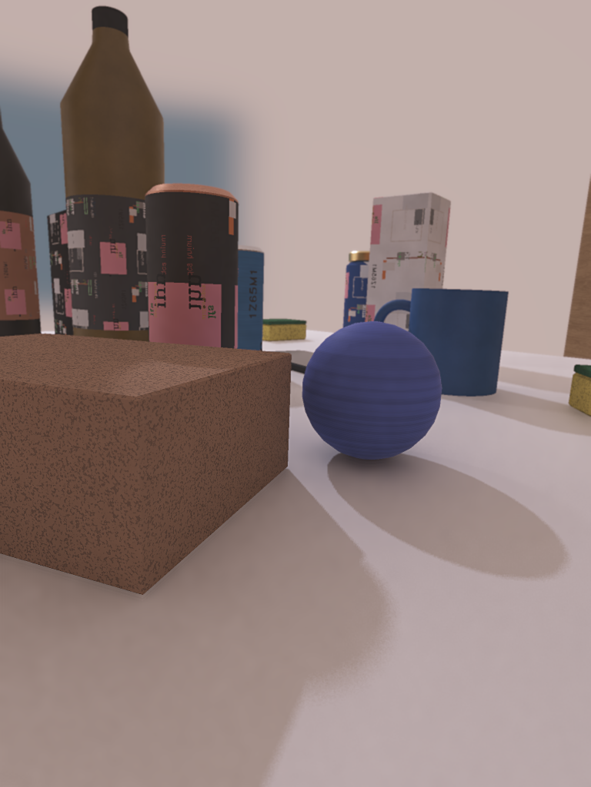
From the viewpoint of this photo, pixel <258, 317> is 48.8 cm away.
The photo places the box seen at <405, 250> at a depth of 61.3 cm.
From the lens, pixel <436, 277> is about 63.2 cm away.
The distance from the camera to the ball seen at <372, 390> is 20.2 cm.
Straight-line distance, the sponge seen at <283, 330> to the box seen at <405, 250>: 25.7 cm.
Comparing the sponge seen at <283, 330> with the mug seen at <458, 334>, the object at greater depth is the sponge.
